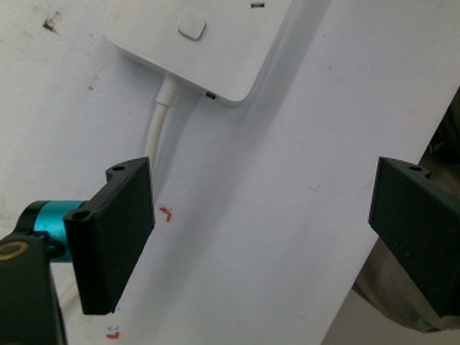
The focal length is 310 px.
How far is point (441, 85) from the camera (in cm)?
21.4
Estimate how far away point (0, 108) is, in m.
0.193
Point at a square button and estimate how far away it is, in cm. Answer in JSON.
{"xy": [191, 20], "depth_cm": 16.7}
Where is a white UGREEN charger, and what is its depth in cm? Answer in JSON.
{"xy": [202, 39], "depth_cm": 16.9}
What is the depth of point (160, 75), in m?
0.198
